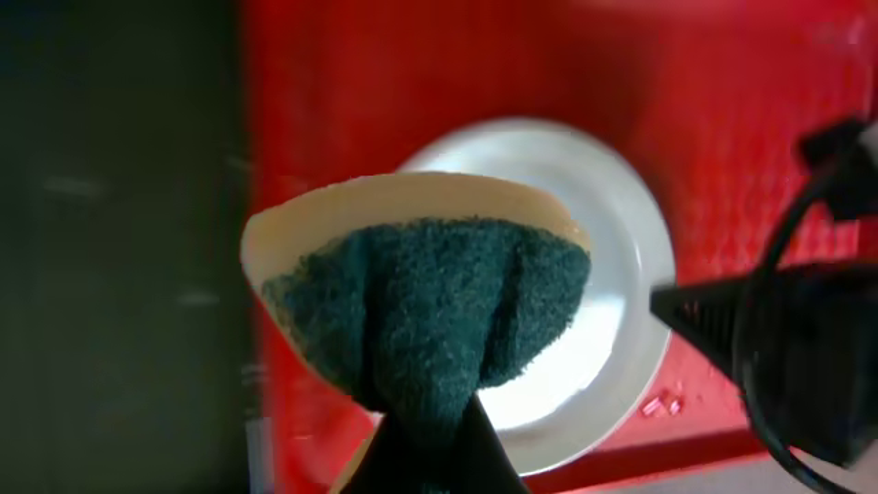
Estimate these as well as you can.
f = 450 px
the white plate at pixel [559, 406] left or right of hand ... right
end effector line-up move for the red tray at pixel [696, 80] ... right: 15.4 cm, up: 4.6 cm
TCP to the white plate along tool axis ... 12.3 cm
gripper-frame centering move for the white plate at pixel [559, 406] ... right: 7.0 cm, down: 12.7 cm
